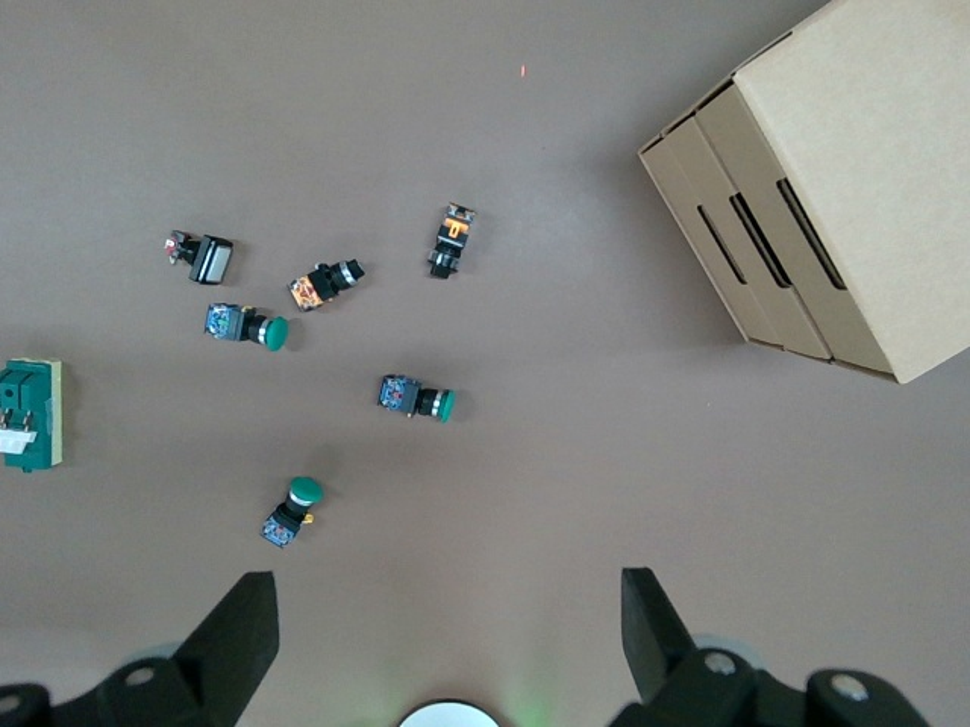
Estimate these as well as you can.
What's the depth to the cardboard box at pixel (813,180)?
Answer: About 38.3 centimeters.
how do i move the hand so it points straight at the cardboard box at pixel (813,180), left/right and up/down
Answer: Move 22.7 centimeters right and 15.5 centimeters up.
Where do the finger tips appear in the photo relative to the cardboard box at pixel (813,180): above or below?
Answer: In the photo, the finger tips are below the cardboard box at pixel (813,180).
